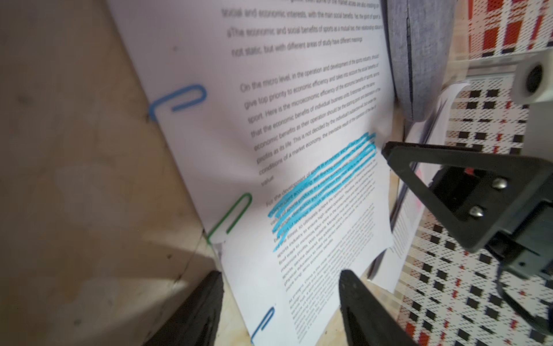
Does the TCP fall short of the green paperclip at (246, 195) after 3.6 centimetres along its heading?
No.
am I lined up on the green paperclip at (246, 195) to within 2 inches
Yes.
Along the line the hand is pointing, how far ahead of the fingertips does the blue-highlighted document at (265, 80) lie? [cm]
~3.8 centimetres.
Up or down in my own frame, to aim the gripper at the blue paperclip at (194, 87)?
Up.
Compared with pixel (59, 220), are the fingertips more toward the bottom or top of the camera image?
Bottom.
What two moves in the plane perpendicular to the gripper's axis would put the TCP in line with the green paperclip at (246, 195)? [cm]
Left 1.7 centimetres, up 3.2 centimetres.
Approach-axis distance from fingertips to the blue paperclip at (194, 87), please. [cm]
~1.6 centimetres.
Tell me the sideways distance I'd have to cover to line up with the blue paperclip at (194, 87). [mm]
Left 32 millimetres.
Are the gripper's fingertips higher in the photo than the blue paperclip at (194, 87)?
No.
